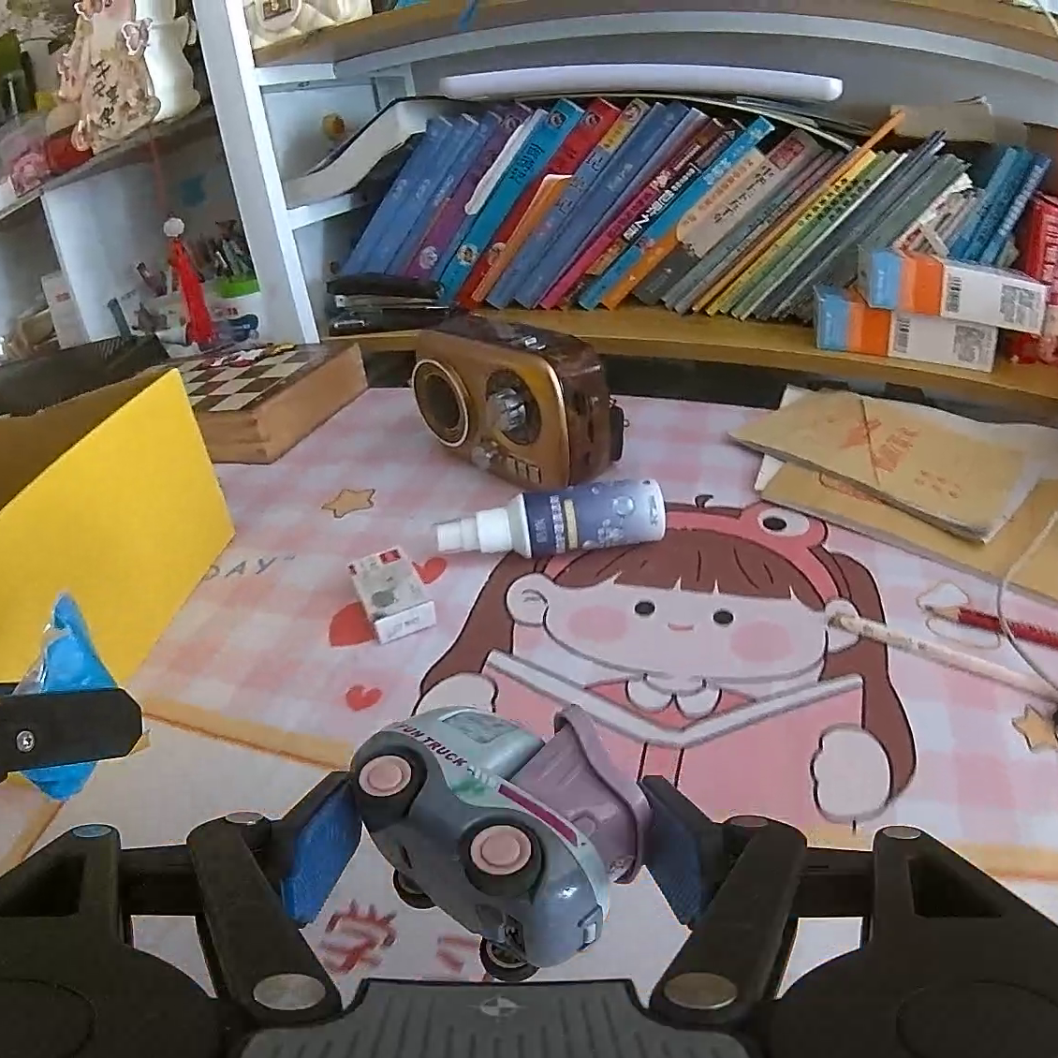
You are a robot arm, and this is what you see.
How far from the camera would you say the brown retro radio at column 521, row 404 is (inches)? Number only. 14.7
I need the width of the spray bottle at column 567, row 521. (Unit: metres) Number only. 0.032
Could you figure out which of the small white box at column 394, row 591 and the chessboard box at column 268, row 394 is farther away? chessboard box
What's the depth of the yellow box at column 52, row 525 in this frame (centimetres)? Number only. 27.6
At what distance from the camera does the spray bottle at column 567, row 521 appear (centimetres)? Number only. 34.4
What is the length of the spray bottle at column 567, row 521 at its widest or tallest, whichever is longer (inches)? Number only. 4.8
